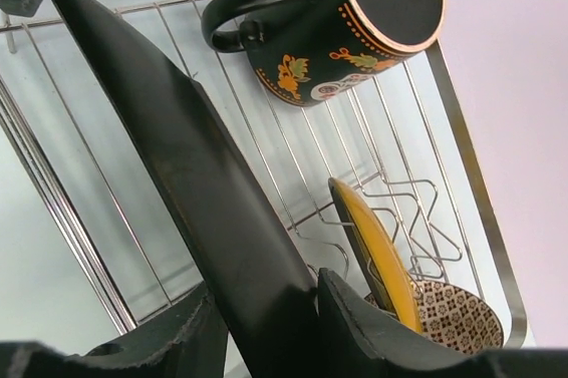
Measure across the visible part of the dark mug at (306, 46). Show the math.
Actual span ≈ 14.8 cm
Endpoints: (211, 46), (428, 46)
Apparent span = 428 - 211 = 217 px
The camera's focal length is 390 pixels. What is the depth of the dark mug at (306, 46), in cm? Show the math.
Distance from the camera = focal length * actual span / apparent span = 390 * 14.8 / 217 = 26.6 cm
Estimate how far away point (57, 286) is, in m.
0.254
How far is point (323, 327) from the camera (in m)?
0.124
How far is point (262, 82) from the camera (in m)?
0.320
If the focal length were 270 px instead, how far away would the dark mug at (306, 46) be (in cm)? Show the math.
Distance from the camera = focal length * actual span / apparent span = 270 * 14.8 / 217 = 18.4 cm
